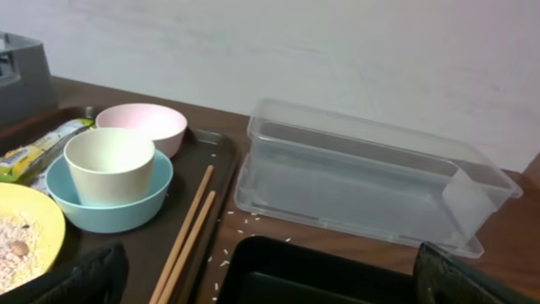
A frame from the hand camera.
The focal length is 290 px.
How far in front of the end effector tip, along its axis, is the light blue bowl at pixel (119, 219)? Answer in millimetres. Leave out the unit. 160
In the left-right direction, how far is the chopstick at pixel (181, 238) from the fingers? Answer in millimetres. Leave out the unit. Positive means right. -90
Which way, and how far, should the hand shift sideways to be centered on the light blue bowl? Answer in millimetres. Leave out the unit. Positive means right. -144
Forward distance along the gripper's axis, fingertips to the chopstick at pixel (181, 238)? Answer in millimetres. Leave out the unit. 168
